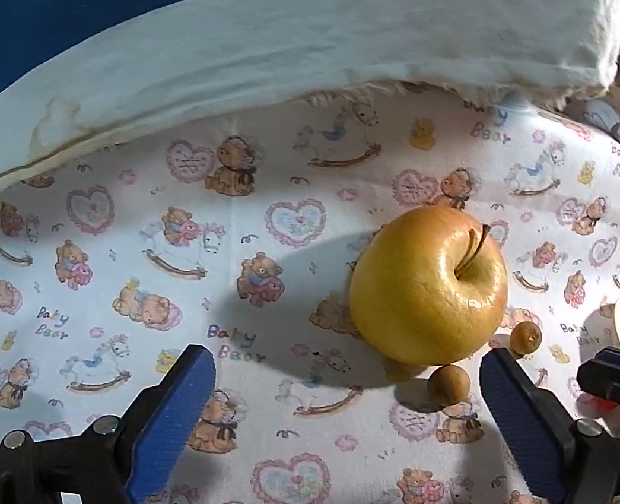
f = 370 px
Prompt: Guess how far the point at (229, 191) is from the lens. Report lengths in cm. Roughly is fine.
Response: 20cm

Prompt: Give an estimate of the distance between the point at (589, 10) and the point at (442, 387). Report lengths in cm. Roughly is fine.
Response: 18cm

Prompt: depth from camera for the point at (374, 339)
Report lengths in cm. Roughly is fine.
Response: 19cm

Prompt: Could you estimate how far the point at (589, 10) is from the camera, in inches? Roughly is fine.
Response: 2in

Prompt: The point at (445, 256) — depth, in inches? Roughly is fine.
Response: 7in

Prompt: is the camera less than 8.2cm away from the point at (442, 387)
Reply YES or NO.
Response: NO

